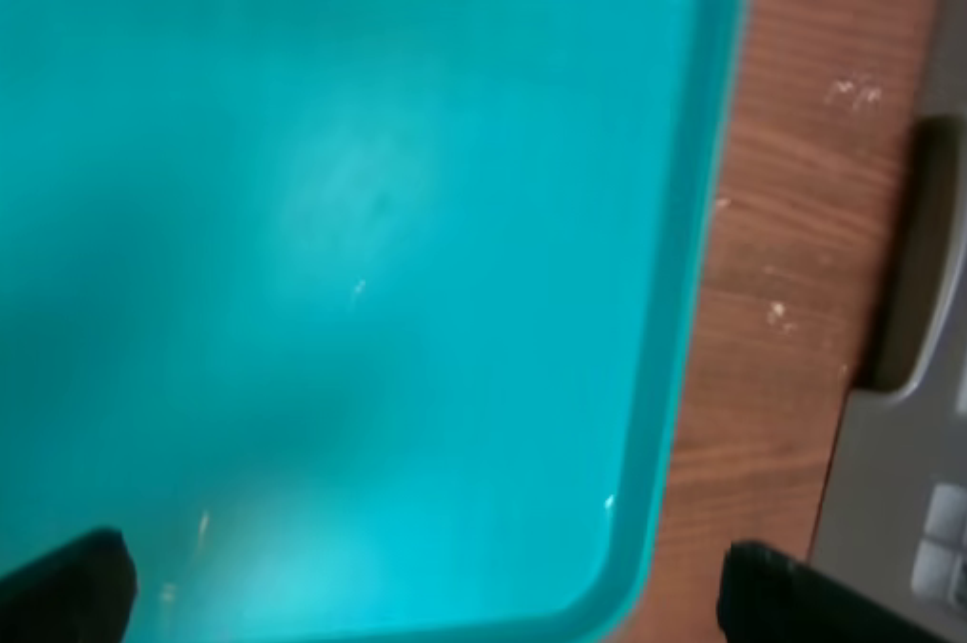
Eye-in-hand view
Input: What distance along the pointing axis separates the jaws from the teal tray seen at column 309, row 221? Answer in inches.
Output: 6.6 in
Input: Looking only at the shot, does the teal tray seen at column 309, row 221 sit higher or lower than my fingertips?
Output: Higher
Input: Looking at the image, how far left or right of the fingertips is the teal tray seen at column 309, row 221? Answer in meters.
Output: Left 0.046 m
